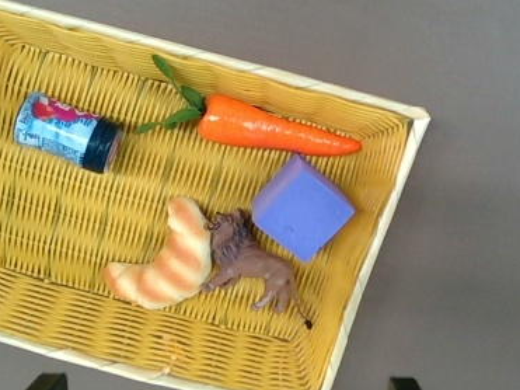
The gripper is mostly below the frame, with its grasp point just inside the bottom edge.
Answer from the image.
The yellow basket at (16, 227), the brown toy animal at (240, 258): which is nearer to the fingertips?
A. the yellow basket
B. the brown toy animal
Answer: B.
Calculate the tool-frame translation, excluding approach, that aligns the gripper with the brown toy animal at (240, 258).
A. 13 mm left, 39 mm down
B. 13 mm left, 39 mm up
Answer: A.
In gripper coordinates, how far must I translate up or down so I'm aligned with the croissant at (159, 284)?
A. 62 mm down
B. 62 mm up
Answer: A.
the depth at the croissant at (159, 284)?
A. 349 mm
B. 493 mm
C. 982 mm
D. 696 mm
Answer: B.
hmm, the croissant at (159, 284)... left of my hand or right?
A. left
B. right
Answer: A.
